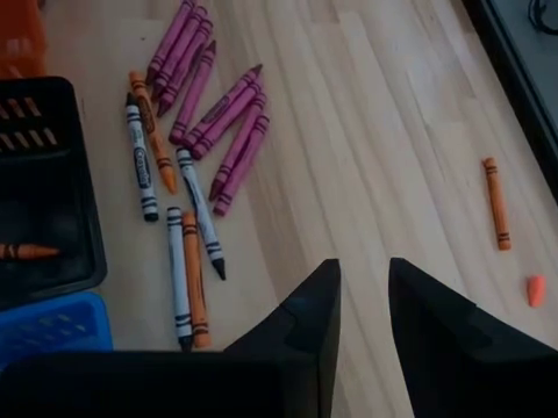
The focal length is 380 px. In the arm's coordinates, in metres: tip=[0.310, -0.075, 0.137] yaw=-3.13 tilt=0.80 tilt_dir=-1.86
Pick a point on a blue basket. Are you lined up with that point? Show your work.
Blue basket: at (61, 324)
Going straight down, the gripper lands at: (279, 324)
Error right in the picture ≈ -0.109 m
Error up in the picture ≈ -0.008 m
Picture right, in the arm's axes = (cos(yaw), sin(yaw)) = (cos(-3.13), sin(-3.13)) = (-1.000, -0.012)
Picture up, in the arm's axes = (-sin(yaw), cos(yaw)) = (0.012, -1.000)
Move = error right × picture right + error up × picture up = -0.109 × (-1.000, -0.012) + (-0.008) × (0.012, -1.000) = (0.109, 0.009) m
Goal = tip + move = (0.310, -0.075) + (0.109, 0.009) = (0.419, -0.066) m
Length of the move = √(0.109² + 0.009²) = 0.109 m
Lined up (within 0.02 m)? 0.109 ≥ 0.02, so no
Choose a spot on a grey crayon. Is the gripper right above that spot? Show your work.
Grey crayon: at (210, 238)
Going straight down, the gripper lands at: (279, 324)
Error right in the picture ≈ -0.047 m
Error up in the picture ≈ 0.049 m
Picture right, in the arm's axes = (cos(yaw), sin(yaw)) = (cos(-3.13), sin(-3.13)) = (-1.000, -0.012)
Picture up, in the arm's axes = (-sin(yaw), cos(yaw)) = (0.012, -1.000)
Move = error right × picture right + error up × picture up = -0.047 × (-1.000, -0.012) + 0.049 × (0.012, -1.000) = (0.048, -0.048) m
Goal = tip + move = (0.310, -0.075) + (0.048, -0.048) = (0.358, -0.123) m
Length of the move = √(0.048² + (-0.048)²) = 0.068 m
Lined up (within 0.02 m)? 0.068 ≥ 0.02, so no
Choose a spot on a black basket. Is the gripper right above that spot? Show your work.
Black basket: at (24, 201)
Going straight down, the gripper lands at: (279, 324)
Error right in the picture ≈ -0.152 m
Error up in the picture ≈ 0.061 m
Picture right, in the arm's axes = (cos(yaw), sin(yaw)) = (cos(-3.13), sin(-3.13)) = (-1.000, -0.012)
Picture up, in the arm's axes = (-sin(yaw), cos(yaw)) = (0.012, -1.000)
Move = error right × picture right + error up × picture up = -0.152 × (-1.000, -0.012) + 0.061 × (0.012, -1.000) = (0.153, -0.059) m
Goal = tip + move = (0.310, -0.075) + (0.153, -0.059) = (0.463, -0.134) m
Length of the move = √(0.153² + (-0.059)²) = 0.164 m
Lined up (within 0.02 m)? 0.164 ≥ 0.02, so no
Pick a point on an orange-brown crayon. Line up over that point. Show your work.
Orange-brown crayon: at (164, 163)
Going straight down, the gripper lands at: (279, 324)
Error right in the picture ≈ -0.082 m
Error up in the picture ≈ 0.095 m
Picture right, in the arm's axes = (cos(yaw), sin(yaw)) = (cos(-3.13), sin(-3.13)) = (-1.000, -0.012)
Picture up, in the arm's axes = (-sin(yaw), cos(yaw)) = (0.012, -1.000)
Move = error right × picture right + error up × picture up = -0.082 × (-1.000, -0.012) + 0.095 × (0.012, -1.000) = (0.083, -0.094) m
Goal = tip + move = (0.310, -0.075) + (0.083, -0.094) = (0.393, -0.169) m
Length of the move = √(0.083² + (-0.094)²) = 0.125 m
Lined up before moving (within 0.02 m)? 0.125 ≥ 0.02, so no
